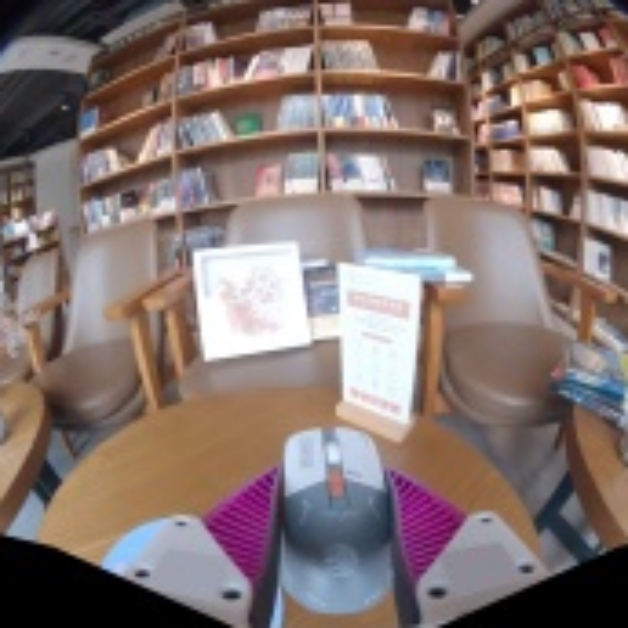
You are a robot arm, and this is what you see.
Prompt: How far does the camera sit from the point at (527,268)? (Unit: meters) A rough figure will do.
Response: roughly 0.93 meters

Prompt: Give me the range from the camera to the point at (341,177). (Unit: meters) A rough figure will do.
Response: roughly 1.65 meters

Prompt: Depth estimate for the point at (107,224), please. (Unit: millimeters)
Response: roughly 1771 millimeters

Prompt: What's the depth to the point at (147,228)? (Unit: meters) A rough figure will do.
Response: roughly 1.00 meters

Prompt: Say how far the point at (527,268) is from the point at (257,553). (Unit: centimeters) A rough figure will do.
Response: roughly 117 centimeters

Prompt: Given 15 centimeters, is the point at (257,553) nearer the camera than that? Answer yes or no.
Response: yes

